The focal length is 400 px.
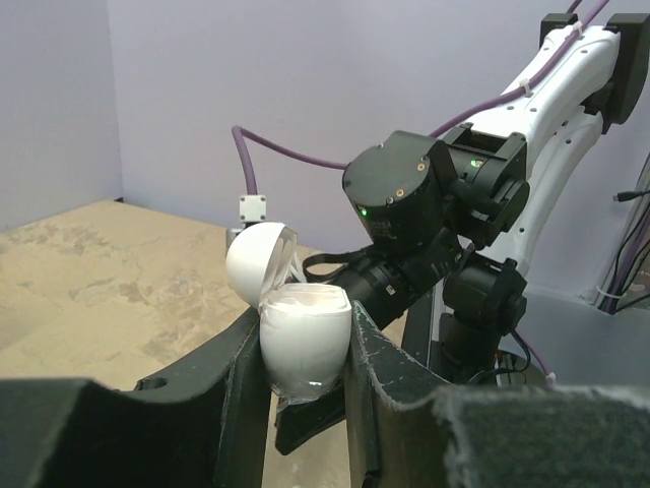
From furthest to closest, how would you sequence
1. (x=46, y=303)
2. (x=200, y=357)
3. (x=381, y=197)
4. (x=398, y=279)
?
(x=46, y=303), (x=398, y=279), (x=381, y=197), (x=200, y=357)

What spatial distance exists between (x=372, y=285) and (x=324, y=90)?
53.0 centimetres

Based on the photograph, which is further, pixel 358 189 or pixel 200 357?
pixel 358 189

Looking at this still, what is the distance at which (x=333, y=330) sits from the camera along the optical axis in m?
0.106

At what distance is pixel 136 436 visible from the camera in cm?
4.4

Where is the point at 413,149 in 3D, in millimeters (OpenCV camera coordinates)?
(52, -62, 251)

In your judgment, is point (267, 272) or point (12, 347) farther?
point (12, 347)

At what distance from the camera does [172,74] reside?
791 mm

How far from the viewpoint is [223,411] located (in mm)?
68

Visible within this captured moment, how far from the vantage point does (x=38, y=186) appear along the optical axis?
72.5 centimetres

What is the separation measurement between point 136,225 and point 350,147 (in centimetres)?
44.8

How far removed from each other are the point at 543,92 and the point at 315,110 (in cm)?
46.2

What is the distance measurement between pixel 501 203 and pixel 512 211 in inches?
0.87

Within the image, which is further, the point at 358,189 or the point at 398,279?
the point at 398,279

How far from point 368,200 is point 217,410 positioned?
190mm

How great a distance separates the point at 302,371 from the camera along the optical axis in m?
0.102

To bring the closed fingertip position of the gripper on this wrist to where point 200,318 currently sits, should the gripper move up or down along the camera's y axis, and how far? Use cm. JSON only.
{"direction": "down", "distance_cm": 7.2}

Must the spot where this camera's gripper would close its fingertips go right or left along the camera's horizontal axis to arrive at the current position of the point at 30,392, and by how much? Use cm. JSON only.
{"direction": "left", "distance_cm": 1.7}

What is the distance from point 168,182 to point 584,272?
86.5cm

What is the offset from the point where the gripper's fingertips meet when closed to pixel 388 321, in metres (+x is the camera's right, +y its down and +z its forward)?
(0.051, 0.032, 0.151)

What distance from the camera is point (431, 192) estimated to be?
0.248m

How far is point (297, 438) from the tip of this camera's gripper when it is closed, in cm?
19.3

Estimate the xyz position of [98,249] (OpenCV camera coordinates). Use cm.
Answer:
(-39.7, 0.4, 66.7)

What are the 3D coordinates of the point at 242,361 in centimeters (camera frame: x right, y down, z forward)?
(-2.0, 2.5, 8.8)

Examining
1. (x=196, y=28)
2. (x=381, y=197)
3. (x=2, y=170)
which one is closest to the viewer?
(x=381, y=197)

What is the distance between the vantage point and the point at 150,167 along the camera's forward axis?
2.907 ft

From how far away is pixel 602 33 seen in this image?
366 millimetres
